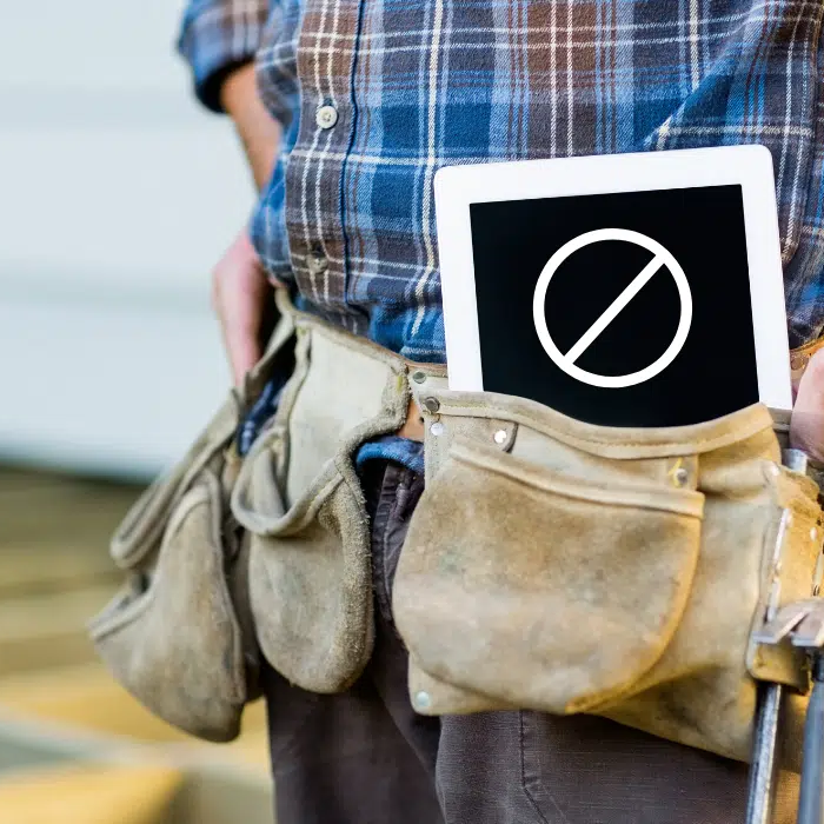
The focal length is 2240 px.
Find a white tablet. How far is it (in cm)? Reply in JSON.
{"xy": [618, 284], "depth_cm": 124.3}
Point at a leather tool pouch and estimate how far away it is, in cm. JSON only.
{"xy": [604, 565], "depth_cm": 117.8}
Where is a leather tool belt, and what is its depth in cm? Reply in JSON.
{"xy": [474, 558], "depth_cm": 119.7}
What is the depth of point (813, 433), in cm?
121.0
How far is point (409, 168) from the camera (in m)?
1.337
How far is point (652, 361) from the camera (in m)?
1.241
